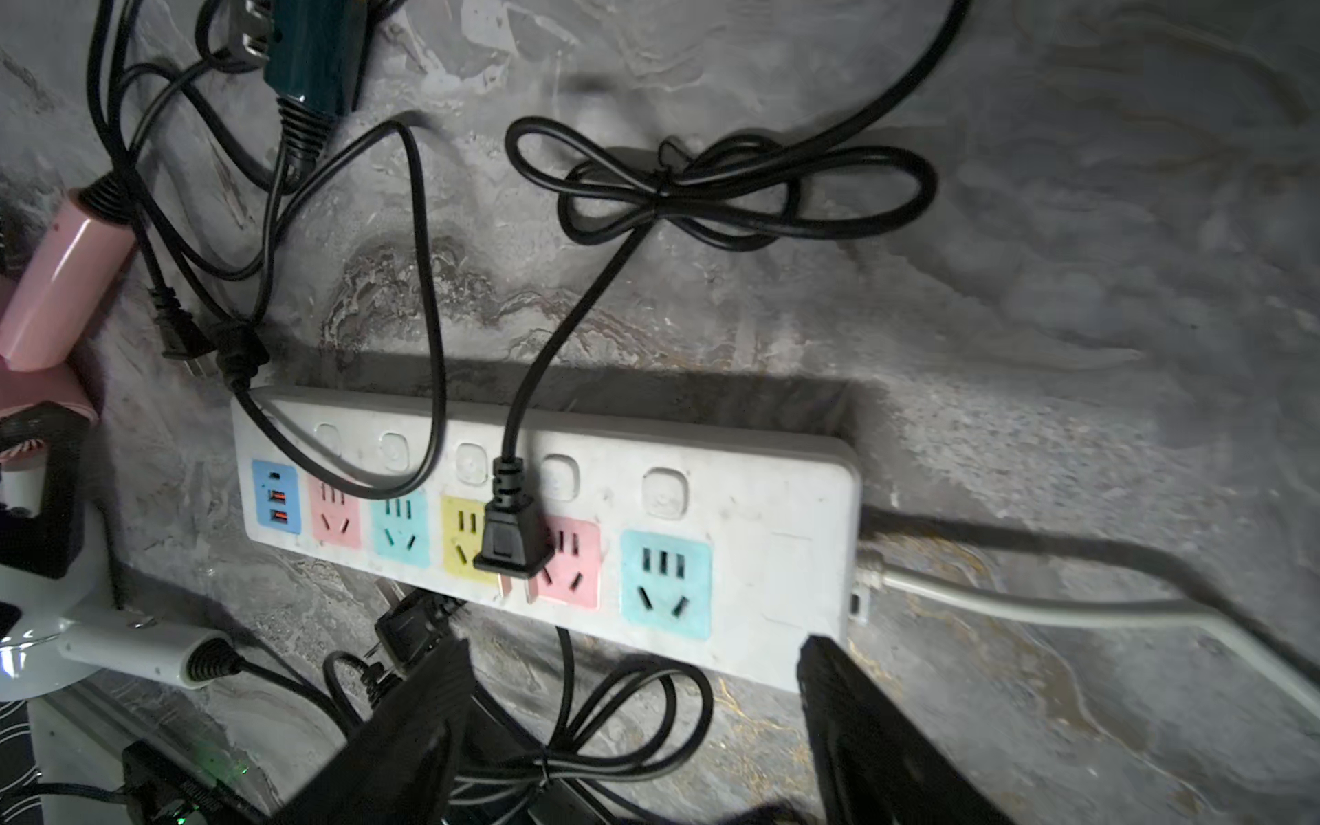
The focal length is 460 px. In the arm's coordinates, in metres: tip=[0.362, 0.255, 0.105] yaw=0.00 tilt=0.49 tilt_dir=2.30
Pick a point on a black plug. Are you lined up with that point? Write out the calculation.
Black plug: at (185, 342)
Where the gripper would land: (720, 544)
Gap right in the picture ~ -0.319 m
Gap up in the picture ~ 0.064 m
Picture right, in the arm's axes = (cos(yaw), sin(yaw)) = (cos(0.00), sin(0.00)) = (1.000, 0.000)
Picture up, in the arm's axes = (-sin(yaw), cos(yaw)) = (0.000, 1.000)
Move = gap right * picture right + gap up * picture up = -0.319 * (1.000, 0.000) + 0.064 * (0.000, 1.000) = (-0.319, 0.064) m
Target = tip + move = (0.362, 0.255) + (-0.319, 0.064) = (0.043, 0.319) m
Length of the move = sqrt((-0.319)**2 + 0.064**2) = 0.325 m
Lined up (within 0.02 m)? 0.325 >= 0.02, so no
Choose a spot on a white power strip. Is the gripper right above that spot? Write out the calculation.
White power strip: at (703, 522)
Where the gripper would land: (720, 544)
Gap right in the picture ~ -0.006 m
Gap up in the picture ~ 0.006 m
Picture right, in the arm's axes = (cos(yaw), sin(yaw)) = (cos(0.00), sin(0.00)) = (1.000, 0.000)
Picture up, in the arm's axes = (-sin(yaw), cos(yaw)) = (0.000, 1.000)
Move = gap right * picture right + gap up * picture up = -0.006 * (1.000, 0.000) + 0.006 * (0.000, 1.000) = (-0.006, 0.006) m
Target = tip + move = (0.362, 0.255) + (-0.006, 0.006) = (0.356, 0.261) m
Length of the move = sqrt((-0.006)**2 + 0.006**2) = 0.008 m
Lined up (within 0.02 m)? 0.008 < 0.02, so yes
